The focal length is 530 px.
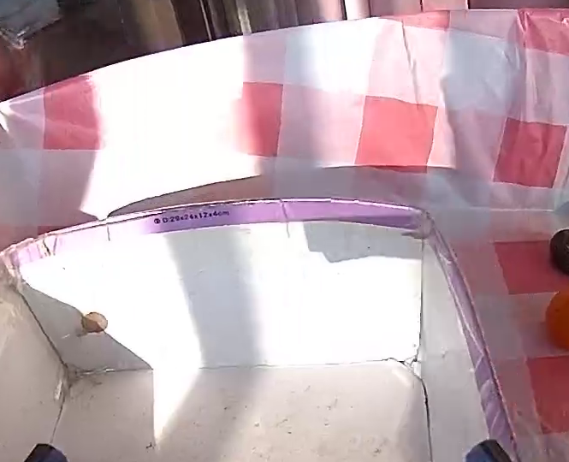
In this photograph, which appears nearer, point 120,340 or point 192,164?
point 120,340

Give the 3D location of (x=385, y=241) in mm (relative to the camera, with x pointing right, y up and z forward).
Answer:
(50, -5, 259)

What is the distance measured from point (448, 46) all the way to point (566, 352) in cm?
21.7

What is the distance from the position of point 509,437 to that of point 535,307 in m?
0.207

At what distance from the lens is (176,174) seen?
377mm

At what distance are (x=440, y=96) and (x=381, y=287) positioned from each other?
0.161m

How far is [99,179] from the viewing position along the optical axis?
0.365 metres

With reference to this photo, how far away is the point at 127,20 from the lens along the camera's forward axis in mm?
376

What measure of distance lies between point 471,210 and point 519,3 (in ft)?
1.244

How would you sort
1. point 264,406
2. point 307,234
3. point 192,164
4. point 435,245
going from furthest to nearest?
point 192,164
point 264,406
point 307,234
point 435,245

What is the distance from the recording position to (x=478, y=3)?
59.7 centimetres

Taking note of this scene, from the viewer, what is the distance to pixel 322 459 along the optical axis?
273mm

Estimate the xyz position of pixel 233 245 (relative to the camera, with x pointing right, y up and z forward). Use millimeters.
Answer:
(-27, -7, 279)

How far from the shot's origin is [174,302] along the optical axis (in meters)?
0.306

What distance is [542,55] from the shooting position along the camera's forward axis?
337 millimetres

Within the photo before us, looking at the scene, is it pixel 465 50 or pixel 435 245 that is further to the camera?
pixel 465 50

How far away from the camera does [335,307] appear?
293 millimetres

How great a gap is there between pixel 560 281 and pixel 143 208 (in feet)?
1.017

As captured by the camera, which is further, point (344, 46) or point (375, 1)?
point (375, 1)

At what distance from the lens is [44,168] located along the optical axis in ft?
1.166

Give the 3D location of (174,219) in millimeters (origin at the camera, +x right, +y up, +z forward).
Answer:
(-58, 7, 274)

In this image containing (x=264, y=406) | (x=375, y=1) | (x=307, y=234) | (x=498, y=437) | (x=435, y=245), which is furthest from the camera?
(x=375, y=1)

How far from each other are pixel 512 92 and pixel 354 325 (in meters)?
0.209
